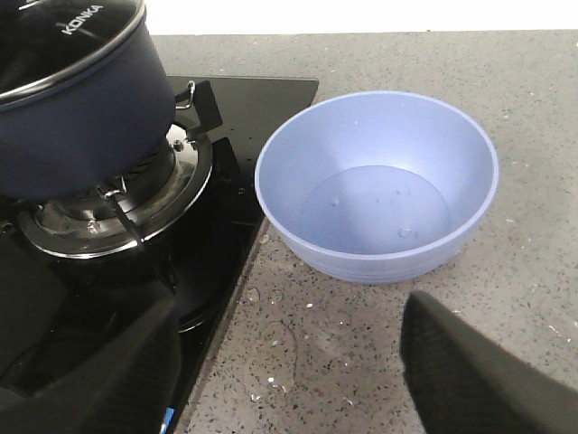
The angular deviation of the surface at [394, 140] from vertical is 22°.
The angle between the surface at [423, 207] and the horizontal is 15°.
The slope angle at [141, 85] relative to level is 85°.
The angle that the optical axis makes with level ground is 49°.
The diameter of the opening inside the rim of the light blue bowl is 6 inches.
